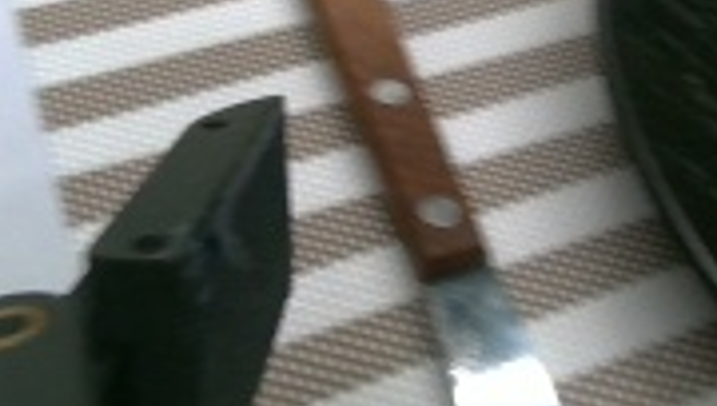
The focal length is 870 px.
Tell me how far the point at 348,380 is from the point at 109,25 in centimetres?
9.2

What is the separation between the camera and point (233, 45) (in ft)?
0.596

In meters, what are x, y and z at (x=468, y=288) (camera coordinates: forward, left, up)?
(0.150, -0.019, -0.015)

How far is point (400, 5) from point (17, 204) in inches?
3.41

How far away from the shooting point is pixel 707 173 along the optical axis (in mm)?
141

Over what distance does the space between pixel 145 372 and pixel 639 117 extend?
0.317ft

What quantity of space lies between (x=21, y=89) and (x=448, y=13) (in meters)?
0.088

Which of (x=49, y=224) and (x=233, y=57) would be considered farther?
(x=233, y=57)

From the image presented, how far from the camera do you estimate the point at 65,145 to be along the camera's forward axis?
0.168 meters

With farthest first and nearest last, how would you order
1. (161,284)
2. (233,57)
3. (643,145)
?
(233,57) → (643,145) → (161,284)

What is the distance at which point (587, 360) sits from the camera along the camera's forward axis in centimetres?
14.5

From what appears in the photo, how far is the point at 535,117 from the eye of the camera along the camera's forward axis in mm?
172

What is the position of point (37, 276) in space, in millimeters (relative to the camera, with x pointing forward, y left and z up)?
(153, 54, -12)

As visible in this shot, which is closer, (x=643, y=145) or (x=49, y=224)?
(x=643, y=145)

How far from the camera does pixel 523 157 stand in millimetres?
167

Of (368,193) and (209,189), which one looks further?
(368,193)

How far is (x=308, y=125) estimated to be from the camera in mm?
170

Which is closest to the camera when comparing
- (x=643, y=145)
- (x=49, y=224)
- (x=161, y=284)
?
(x=161, y=284)

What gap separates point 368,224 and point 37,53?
0.078m

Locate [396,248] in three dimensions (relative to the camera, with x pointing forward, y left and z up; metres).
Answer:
(0.156, -0.007, -0.008)

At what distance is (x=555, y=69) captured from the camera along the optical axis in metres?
0.178

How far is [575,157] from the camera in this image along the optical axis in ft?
0.547

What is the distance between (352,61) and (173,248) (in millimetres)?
102
